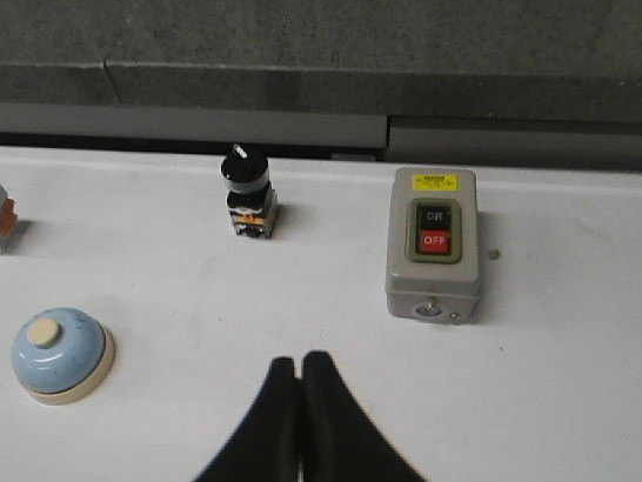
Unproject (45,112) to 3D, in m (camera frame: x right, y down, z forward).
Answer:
(-0.247, -0.115, 0.513)

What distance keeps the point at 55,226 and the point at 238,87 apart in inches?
7.51

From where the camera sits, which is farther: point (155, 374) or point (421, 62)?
point (421, 62)

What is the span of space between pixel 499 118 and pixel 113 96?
30.7 centimetres

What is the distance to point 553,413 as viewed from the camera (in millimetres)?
358

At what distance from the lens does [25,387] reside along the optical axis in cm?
37.1

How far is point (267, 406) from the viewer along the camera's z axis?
9.0 cm

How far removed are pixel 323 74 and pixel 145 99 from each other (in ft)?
0.497

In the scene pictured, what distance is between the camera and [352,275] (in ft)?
1.409

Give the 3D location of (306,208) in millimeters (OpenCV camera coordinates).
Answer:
(-12, -26, 473)

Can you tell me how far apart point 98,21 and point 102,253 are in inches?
7.89

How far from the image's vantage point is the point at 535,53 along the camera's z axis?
1.401 feet

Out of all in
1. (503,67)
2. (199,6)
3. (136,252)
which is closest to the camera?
(503,67)

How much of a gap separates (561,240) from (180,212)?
298 millimetres

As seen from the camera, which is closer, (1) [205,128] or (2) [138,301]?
(2) [138,301]

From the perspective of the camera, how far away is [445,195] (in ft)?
1.323

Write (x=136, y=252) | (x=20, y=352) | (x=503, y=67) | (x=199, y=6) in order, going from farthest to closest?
(x=199, y=6) > (x=136, y=252) > (x=503, y=67) > (x=20, y=352)

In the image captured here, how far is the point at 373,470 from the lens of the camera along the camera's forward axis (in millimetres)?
74

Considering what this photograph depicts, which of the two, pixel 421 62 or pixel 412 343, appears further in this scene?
pixel 421 62

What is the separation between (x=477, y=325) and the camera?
39.7 cm

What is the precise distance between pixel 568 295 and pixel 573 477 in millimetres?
124

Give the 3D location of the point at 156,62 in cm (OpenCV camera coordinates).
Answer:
(-12.7, -13.8, 44.7)

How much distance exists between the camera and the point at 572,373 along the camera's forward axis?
0.373 metres
